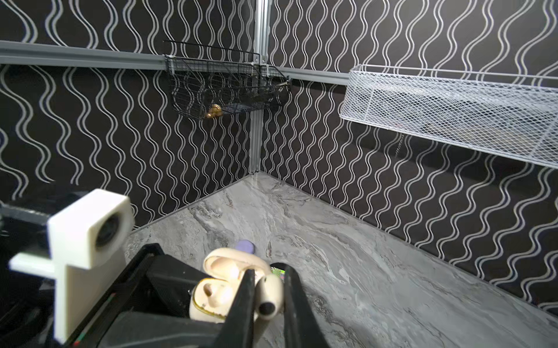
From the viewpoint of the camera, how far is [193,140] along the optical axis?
0.640m

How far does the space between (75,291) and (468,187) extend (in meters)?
0.728

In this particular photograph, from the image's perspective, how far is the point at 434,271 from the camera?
1.648 ft

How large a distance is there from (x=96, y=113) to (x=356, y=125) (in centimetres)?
67.9

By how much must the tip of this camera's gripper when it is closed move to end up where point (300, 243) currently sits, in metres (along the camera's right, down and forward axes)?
(0.083, 0.138, 0.440)

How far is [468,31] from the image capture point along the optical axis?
0.422 metres

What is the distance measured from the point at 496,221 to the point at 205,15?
0.906m

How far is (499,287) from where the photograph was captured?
502 mm

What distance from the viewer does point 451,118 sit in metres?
0.377

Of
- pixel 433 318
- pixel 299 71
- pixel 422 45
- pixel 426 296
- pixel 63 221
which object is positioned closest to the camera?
pixel 63 221

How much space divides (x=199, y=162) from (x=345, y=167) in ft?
1.672

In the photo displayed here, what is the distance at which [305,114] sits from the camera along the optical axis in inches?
27.92

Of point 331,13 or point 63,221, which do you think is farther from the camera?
point 331,13

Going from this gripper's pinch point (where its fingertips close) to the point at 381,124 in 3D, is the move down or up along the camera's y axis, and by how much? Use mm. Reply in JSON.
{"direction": "up", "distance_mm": 148}

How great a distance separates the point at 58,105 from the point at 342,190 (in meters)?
0.768

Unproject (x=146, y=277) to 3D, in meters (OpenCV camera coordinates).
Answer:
(-0.097, 0.078, 0.151)

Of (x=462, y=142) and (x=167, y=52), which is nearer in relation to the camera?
(x=462, y=142)

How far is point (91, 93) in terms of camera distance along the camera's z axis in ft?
1.332

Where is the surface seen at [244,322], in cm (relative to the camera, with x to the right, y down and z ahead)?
(-0.9, 4.7, 6.4)

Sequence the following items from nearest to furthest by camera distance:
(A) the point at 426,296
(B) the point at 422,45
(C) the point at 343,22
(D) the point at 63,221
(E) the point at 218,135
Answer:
(D) the point at 63,221 → (A) the point at 426,296 → (B) the point at 422,45 → (C) the point at 343,22 → (E) the point at 218,135

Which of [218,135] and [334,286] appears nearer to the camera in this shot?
[334,286]

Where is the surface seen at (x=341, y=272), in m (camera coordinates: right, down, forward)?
(0.172, 0.232, 0.470)

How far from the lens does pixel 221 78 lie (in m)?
0.640

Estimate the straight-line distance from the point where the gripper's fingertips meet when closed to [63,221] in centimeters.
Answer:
10.7

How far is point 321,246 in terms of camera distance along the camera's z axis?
1.754 feet

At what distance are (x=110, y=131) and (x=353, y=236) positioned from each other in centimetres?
68.8

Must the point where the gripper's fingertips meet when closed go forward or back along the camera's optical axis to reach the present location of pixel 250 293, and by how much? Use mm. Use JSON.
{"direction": "back", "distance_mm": 18}
